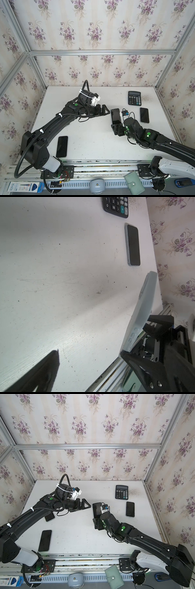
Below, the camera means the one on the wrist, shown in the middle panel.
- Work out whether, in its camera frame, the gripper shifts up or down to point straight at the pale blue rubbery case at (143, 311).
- up
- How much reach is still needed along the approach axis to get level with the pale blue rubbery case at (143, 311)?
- 1.4 in
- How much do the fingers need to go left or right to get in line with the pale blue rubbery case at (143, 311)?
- 1.3 in to the right
